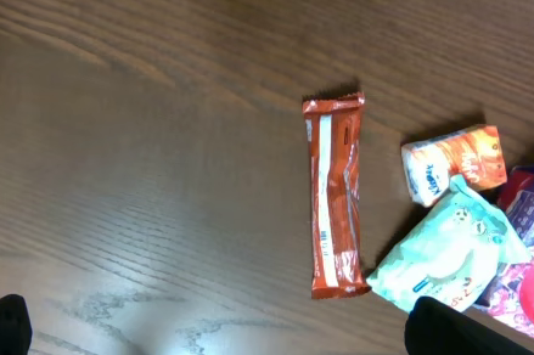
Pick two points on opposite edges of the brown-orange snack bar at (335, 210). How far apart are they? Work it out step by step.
True size: about 17.8 cm
Edge pixels: (333, 99), (338, 297)
Apparent size = sqrt((338 - 333)^2 + (297 - 99)^2) = 198 px
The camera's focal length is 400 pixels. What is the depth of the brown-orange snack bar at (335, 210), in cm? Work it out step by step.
Depth = focal length * true size / apparent size = 400 * 17.8 / 198 = 36.0 cm
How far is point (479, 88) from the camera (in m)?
0.35
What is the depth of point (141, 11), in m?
0.34
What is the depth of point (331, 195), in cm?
34.2
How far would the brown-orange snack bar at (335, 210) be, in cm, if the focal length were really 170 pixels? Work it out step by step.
Depth = focal length * true size / apparent size = 170 * 17.8 / 198 = 15.3 cm
